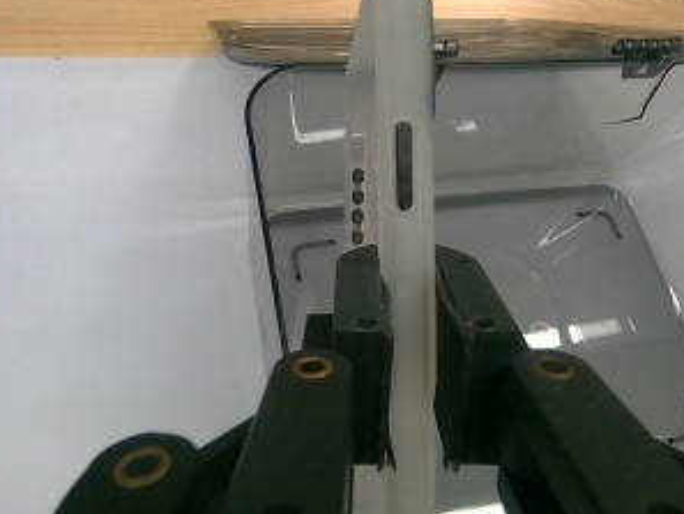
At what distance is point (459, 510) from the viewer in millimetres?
208

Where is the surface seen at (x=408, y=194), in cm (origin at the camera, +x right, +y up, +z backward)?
(1.2, 1.1, -9.1)

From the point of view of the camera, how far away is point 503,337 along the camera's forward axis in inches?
2.94

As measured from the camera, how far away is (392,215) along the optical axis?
0.300 feet

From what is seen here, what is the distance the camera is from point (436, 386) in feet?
0.288

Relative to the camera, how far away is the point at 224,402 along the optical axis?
0.212m

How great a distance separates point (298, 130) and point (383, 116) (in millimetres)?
112

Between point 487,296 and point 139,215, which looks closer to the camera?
point 487,296

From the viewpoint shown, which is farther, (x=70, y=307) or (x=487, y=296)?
(x=70, y=307)

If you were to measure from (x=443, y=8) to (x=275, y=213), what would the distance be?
0.221 meters

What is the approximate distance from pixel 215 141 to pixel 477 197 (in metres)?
0.144

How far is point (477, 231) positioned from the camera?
0.877ft

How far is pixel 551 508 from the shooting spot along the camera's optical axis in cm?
6.3

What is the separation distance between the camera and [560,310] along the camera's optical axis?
10.14 inches

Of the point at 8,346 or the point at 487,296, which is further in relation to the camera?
the point at 8,346

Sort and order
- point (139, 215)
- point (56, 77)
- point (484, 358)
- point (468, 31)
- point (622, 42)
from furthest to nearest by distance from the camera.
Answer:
point (468, 31) → point (56, 77) → point (139, 215) → point (622, 42) → point (484, 358)

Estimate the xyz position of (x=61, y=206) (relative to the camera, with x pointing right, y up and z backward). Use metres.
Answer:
(-0.130, 0.023, -0.233)

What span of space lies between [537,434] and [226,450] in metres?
0.041

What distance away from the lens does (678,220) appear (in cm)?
26.5

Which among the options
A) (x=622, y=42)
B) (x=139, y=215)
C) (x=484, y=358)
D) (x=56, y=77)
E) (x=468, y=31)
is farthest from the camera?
(x=468, y=31)

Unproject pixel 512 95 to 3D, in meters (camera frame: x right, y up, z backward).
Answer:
(0.071, 0.068, -0.208)

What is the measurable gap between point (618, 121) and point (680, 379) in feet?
0.449

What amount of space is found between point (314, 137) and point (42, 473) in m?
0.168
